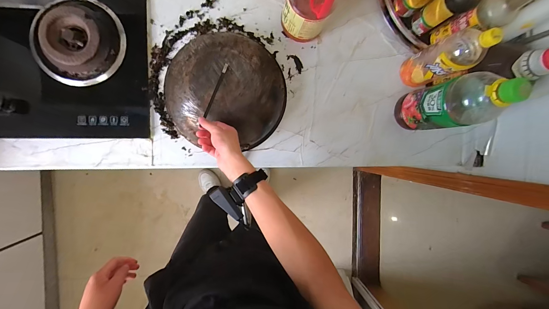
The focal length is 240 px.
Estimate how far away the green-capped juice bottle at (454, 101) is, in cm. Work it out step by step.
Edges: (394, 114), (532, 86)
True size ≈ 31.1 cm
Apparent size = √((532 - 394)² + (114 - 86)²) = 141 px
Depth = focal length × true size / apparent size = 240 × 31.1 / 141 = 52.9 cm
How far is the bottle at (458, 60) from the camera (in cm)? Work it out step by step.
Edges: (401, 81), (502, 31)
True size ≈ 26.2 cm
Apparent size = √((502 - 401)² + (81 - 31)²) = 113 px
Depth = focal length × true size / apparent size = 240 × 26.2 / 113 = 55.6 cm
